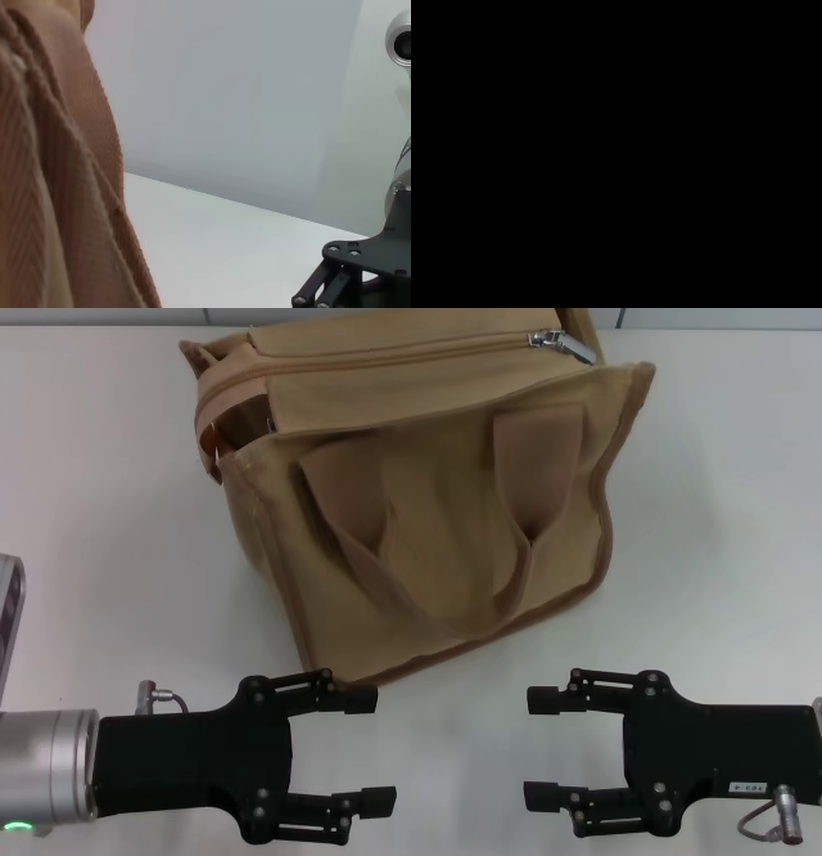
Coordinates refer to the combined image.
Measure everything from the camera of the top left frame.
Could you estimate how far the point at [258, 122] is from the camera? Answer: About 36.4 inches
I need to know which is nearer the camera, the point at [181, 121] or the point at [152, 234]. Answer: The point at [152, 234]
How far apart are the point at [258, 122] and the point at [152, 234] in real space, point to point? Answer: About 11.1 inches
